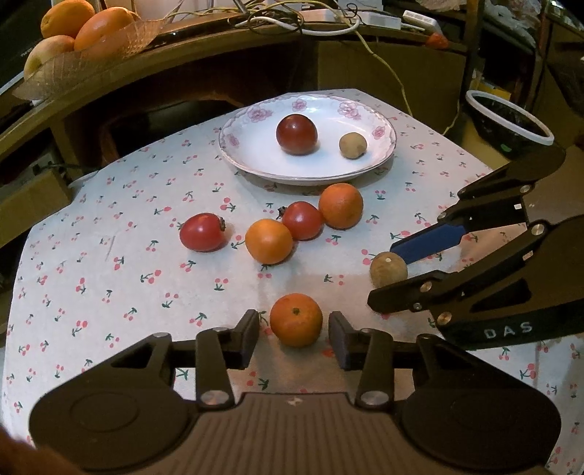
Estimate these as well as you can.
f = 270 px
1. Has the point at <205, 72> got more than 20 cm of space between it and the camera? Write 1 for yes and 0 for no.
1
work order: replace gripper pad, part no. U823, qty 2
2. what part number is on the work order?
part no. U823
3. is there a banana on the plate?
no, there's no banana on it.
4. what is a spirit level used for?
it's used to check whether a surface is level or plumb.
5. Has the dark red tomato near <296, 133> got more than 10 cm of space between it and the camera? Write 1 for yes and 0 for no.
1
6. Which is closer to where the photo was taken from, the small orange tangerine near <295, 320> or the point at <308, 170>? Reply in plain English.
That's the small orange tangerine near <295, 320>.
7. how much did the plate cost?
i can't tell the price from a photo.
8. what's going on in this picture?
a black gripper is over a small round orange fruit on a white floral cloth, with more small fruits, a plate and another black gripper nearby.
